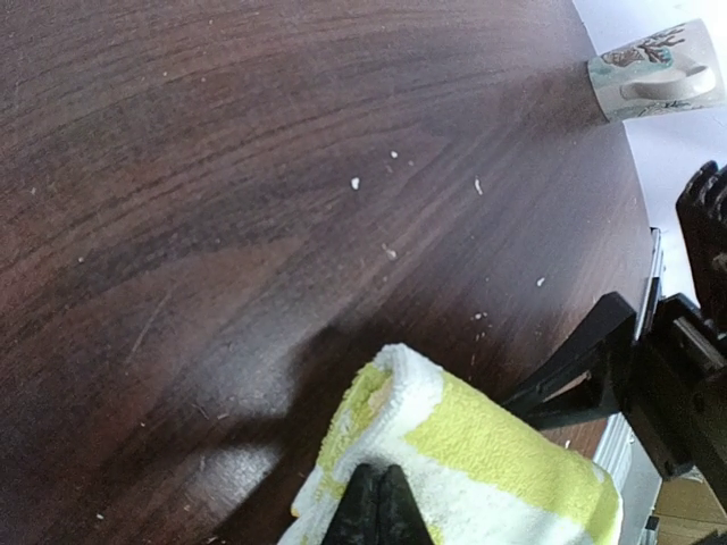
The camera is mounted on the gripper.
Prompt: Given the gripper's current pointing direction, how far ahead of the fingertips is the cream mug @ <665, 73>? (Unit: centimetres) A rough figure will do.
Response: 24 centimetres

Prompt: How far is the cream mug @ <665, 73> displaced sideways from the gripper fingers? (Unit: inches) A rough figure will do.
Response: right 10 inches

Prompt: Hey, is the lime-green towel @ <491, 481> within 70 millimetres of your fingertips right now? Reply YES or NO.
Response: YES

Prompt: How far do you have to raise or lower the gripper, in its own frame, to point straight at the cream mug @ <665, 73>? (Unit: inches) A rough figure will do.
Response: up 6 inches

